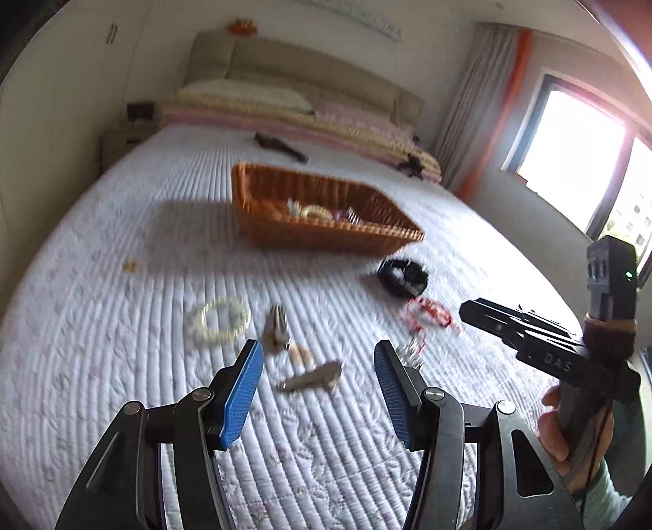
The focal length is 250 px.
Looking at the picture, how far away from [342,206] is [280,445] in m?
0.414

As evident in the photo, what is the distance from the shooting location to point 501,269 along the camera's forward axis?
622mm

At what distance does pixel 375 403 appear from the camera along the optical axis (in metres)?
0.199

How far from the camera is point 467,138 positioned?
1727mm

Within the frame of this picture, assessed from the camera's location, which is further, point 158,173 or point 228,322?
point 158,173

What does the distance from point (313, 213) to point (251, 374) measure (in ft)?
1.025

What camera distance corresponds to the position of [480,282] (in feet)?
1.576

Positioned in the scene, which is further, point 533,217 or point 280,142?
point 533,217

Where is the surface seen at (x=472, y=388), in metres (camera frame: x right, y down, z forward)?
(0.181, 0.131, 0.241)

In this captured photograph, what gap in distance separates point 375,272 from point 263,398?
24.5 cm

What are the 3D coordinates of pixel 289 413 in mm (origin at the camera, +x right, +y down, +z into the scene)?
(-24, 102, 172)

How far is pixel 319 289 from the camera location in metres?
0.293

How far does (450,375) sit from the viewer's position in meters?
0.249

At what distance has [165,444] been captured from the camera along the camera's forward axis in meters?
0.118

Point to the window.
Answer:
[571,151]

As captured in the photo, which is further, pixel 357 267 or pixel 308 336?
pixel 357 267

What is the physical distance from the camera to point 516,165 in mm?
1517

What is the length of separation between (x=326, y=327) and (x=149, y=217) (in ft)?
0.941
